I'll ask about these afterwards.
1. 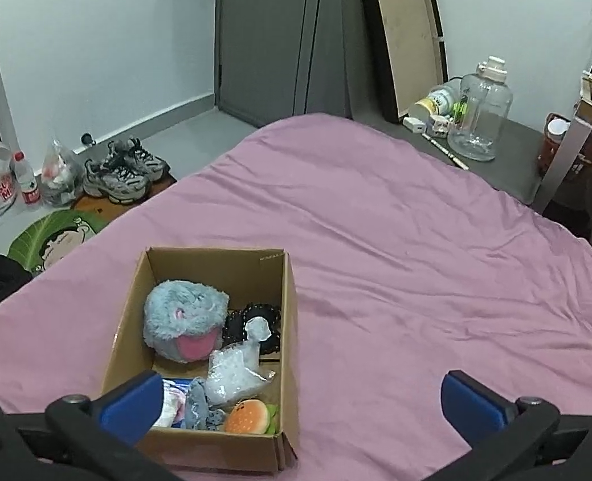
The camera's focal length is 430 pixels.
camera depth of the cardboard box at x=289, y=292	0.38 m
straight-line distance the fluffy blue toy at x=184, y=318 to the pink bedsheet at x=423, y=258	0.33 m
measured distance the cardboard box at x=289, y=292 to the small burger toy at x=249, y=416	0.12 m
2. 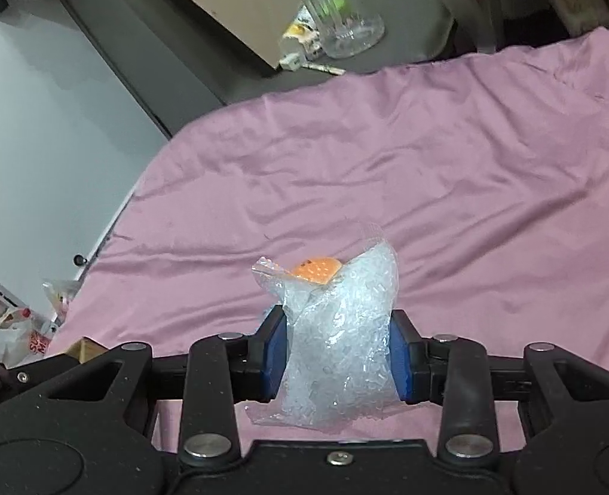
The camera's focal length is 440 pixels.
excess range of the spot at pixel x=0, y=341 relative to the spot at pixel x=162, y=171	0.56 m
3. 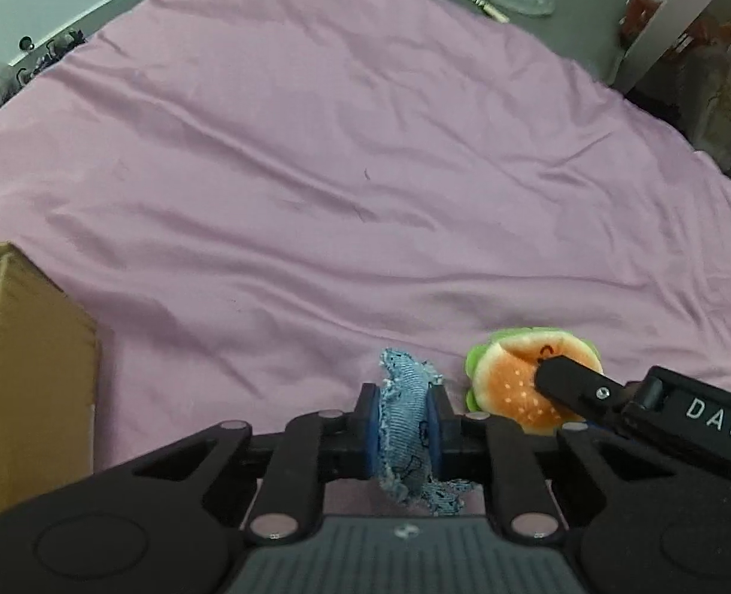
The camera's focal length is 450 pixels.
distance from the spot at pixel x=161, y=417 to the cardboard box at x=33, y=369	0.07 m
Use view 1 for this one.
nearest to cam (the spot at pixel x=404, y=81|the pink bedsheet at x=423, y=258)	The pink bedsheet at x=423, y=258
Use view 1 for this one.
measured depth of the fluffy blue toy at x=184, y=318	0.38 m
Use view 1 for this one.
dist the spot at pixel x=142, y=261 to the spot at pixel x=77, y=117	1.18 m
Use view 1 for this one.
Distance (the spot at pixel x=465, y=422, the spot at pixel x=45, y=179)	1.43 m
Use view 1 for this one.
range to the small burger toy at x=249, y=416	0.33 m
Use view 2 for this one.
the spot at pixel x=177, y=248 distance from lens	0.54 m
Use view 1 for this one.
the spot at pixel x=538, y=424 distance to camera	0.07 m
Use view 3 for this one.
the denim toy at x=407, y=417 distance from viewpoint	0.13 m
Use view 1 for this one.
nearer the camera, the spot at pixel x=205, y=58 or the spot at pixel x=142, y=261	The spot at pixel x=142, y=261
